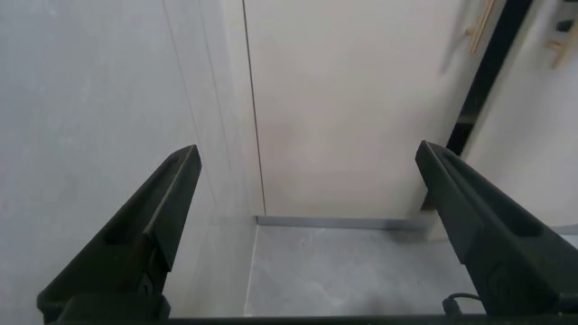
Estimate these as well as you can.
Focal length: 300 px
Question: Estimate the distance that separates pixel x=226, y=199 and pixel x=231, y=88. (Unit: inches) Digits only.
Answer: 7.9

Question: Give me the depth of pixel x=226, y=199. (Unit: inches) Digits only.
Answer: 19.8

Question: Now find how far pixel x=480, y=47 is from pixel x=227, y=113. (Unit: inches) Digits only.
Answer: 17.3

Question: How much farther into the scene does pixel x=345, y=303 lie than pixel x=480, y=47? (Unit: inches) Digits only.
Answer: 9.2

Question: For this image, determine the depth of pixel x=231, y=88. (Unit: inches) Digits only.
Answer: 21.1

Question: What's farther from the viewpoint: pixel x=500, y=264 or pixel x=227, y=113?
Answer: pixel x=227, y=113

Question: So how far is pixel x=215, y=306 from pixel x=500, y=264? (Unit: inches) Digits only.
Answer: 18.0

